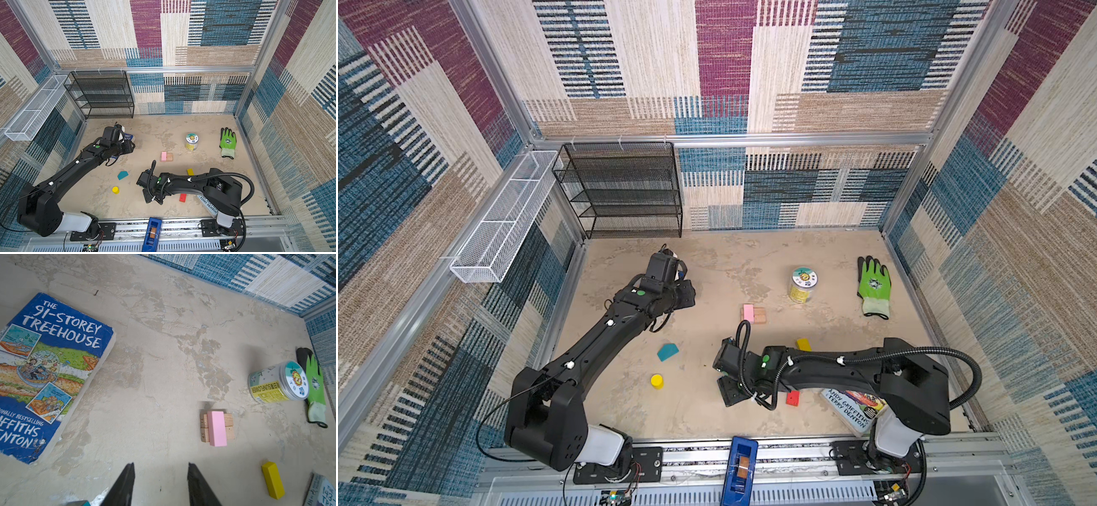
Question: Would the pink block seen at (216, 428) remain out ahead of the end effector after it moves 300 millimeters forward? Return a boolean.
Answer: False

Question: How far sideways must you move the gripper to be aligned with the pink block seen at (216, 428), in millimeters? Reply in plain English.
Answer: Centering the tool tip on the pink block seen at (216, 428) calls for a sideways translation of 109 millimeters to the right.

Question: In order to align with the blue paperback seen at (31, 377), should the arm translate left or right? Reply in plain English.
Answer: Relative to my fingers, the blue paperback seen at (31, 377) is on my left.

